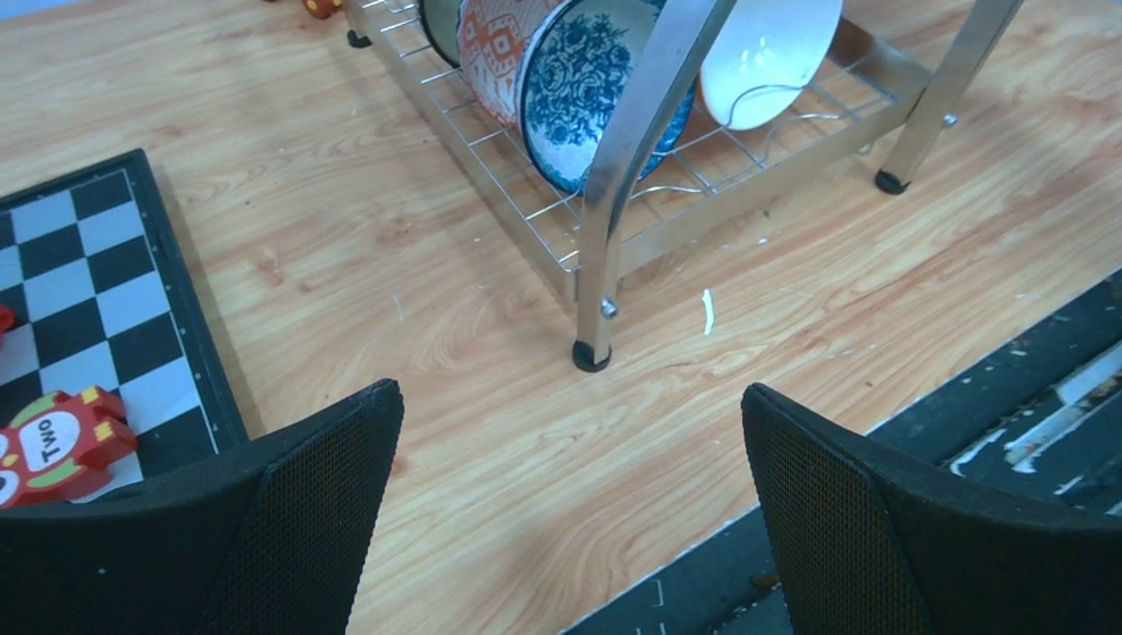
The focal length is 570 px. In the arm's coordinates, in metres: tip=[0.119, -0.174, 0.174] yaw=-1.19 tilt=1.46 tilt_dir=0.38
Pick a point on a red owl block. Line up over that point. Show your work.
Red owl block: pixel (64, 437)
Spot straight below the gripper: (568, 543)
Offset right in the image ≈ -0.248 m
Offset up in the image ≈ 0.034 m
Image right, in the arm's axes = (cos(yaw), sin(yaw)) = (cos(-1.19), sin(-1.19)) = (0.372, -0.928)
Image up, in the arm's axes = (-sin(yaw), cos(yaw)) = (0.928, 0.372)
Move = offset right · image right + offset up · image up = -0.248 · (0.372, -0.928) + 0.034 · (0.928, 0.372) = (-0.061, 0.243) m
Goal = tip + move = (0.119, -0.174) + (-0.061, 0.243) = (0.058, 0.069) m
Length of the move = √((-0.061)² + 0.243²) = 0.251 m
Already lined up (within 0.02 m)? 0.251 ≥ 0.02, so no
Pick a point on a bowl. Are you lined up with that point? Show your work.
Bowl: pixel (586, 46)
Spot straight below the gripper: (568, 543)
Offset right in the image ≈ 0.005 m
Offset up in the image ≈ 0.264 m
Image right, in the arm's axes = (cos(yaw), sin(yaw)) = (cos(-1.19), sin(-1.19)) = (0.372, -0.928)
Image up, in the arm's axes = (-sin(yaw), cos(yaw)) = (0.928, 0.372)
Move = offset right · image right + offset up · image up = 0.005 · (0.372, -0.928) + 0.264 · (0.928, 0.372) = (0.247, 0.094) m
Goal = tip + move = (0.119, -0.174) + (0.247, 0.094) = (0.366, -0.080) m
Length of the move = √(0.247² + 0.094²) = 0.264 m
Lined up (within 0.02 m)? 0.264 ≥ 0.02, so no
